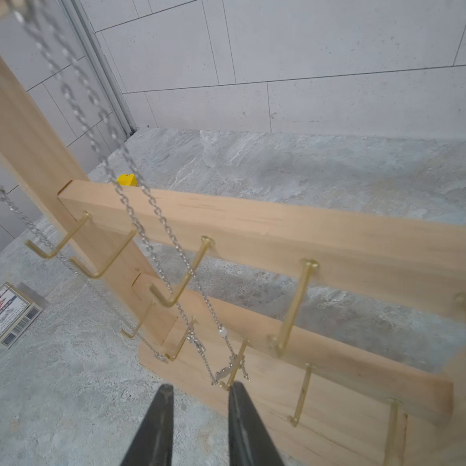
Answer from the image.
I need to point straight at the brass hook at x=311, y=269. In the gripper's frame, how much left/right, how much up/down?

right 3.6 cm, up 4.1 cm

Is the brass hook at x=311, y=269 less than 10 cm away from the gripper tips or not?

yep

